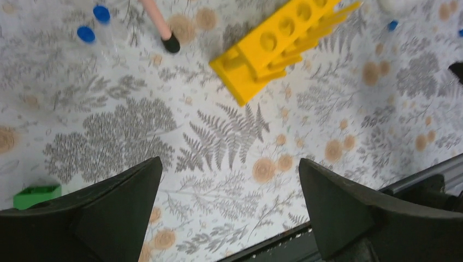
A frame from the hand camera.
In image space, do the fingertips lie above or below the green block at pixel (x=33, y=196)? above
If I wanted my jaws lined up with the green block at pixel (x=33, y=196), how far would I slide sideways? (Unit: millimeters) left 199 mm
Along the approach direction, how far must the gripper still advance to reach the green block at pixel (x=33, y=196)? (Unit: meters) 0.020 m
